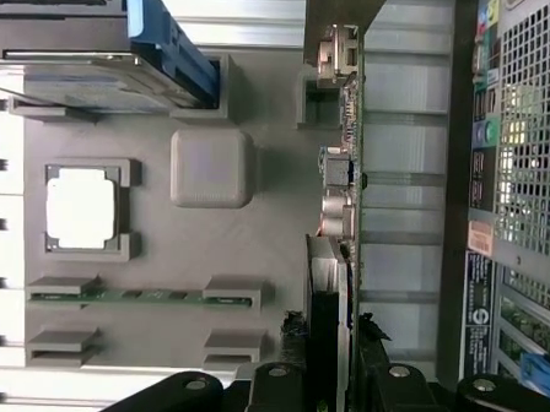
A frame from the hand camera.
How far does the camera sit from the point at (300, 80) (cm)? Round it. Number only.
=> 27
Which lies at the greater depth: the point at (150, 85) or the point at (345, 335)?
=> point at (150, 85)
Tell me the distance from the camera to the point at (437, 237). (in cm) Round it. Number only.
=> 32
